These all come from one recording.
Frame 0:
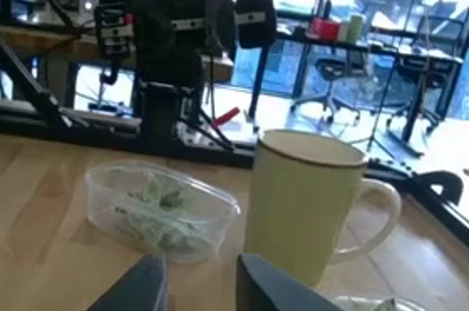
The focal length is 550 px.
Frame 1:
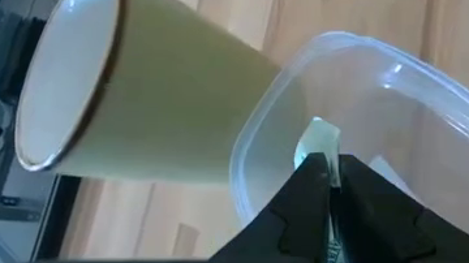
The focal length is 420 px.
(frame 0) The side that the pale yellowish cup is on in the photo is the right.
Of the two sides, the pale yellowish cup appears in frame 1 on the left.
